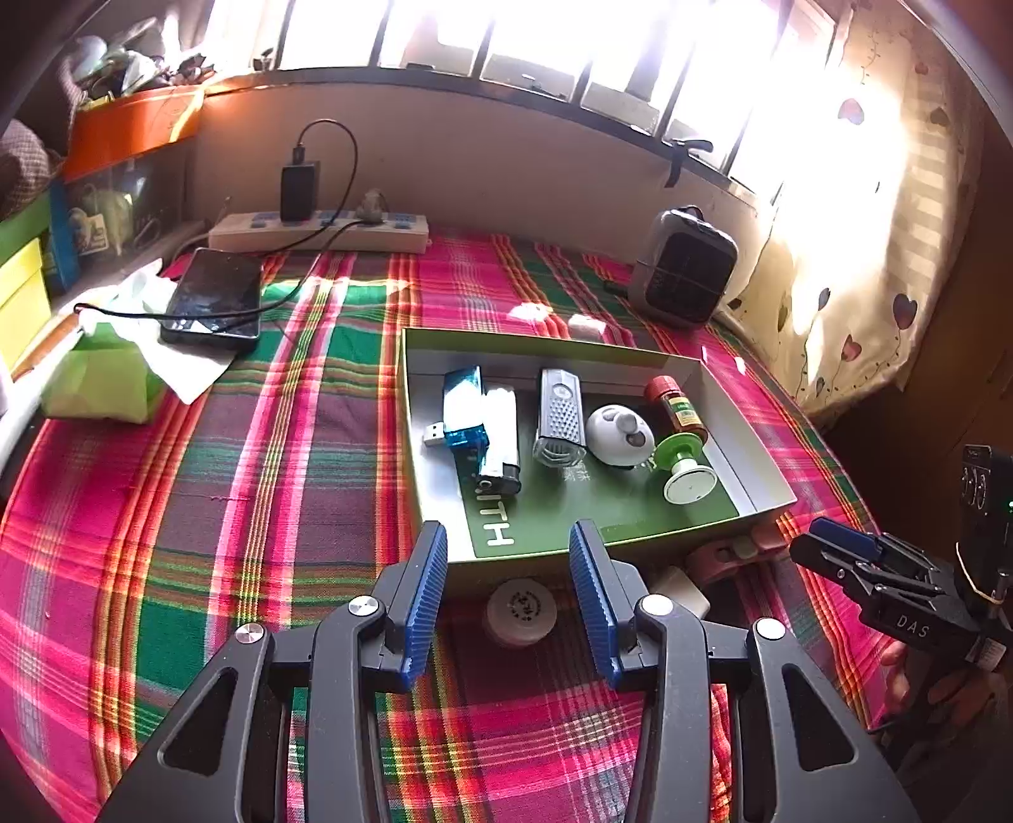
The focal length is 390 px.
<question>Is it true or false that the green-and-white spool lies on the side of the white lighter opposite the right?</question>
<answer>False.</answer>
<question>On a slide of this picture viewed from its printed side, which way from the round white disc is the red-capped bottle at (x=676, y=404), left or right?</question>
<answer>Right.</answer>
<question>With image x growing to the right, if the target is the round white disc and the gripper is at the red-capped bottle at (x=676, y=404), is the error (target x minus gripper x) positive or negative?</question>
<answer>Negative.</answer>
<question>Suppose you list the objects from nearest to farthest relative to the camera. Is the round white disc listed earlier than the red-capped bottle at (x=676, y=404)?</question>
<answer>Yes.</answer>
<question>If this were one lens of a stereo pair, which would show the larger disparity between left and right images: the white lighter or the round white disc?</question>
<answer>The round white disc.</answer>
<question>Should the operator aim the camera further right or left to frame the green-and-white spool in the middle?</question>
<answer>Right.</answer>
